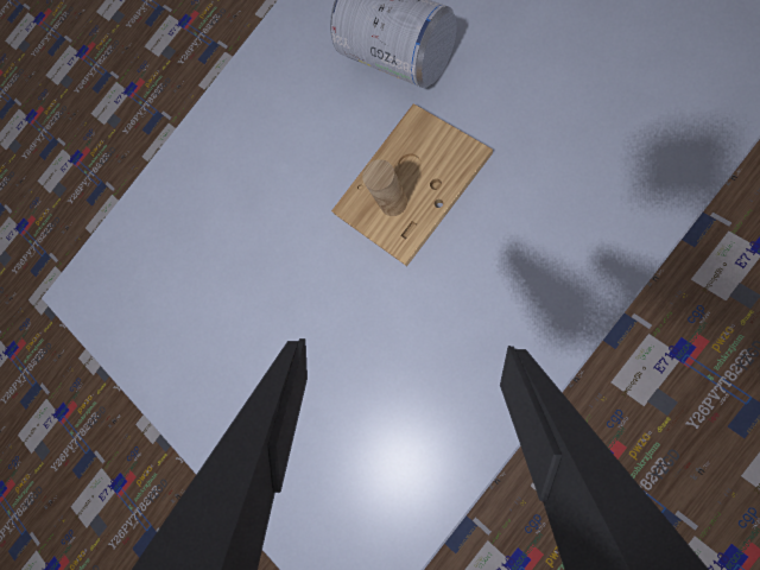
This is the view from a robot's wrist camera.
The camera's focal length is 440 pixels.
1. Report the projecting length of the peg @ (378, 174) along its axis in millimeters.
67
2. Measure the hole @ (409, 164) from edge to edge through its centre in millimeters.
24
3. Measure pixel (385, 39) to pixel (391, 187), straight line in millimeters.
153
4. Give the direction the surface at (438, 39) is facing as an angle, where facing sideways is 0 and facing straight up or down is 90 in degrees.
0
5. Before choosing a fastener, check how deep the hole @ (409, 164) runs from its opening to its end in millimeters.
5
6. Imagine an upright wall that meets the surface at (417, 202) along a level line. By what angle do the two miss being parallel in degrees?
90
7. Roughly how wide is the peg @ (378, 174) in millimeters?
28
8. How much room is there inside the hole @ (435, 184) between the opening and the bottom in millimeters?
9
